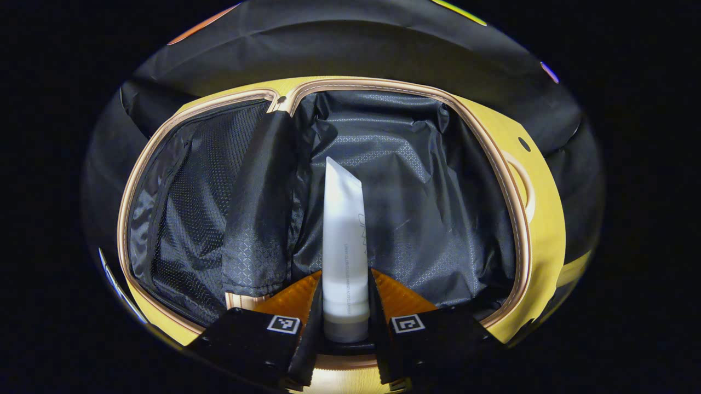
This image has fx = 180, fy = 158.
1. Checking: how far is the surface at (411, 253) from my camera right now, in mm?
139 mm or so.
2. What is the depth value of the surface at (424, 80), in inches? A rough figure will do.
11 in from the camera.
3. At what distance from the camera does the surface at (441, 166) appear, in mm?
Around 174 mm.
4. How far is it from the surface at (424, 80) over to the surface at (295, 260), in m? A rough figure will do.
Straight line: 0.44 m.
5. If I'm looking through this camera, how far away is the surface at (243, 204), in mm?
Roughly 93 mm.
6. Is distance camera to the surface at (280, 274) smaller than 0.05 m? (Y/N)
N
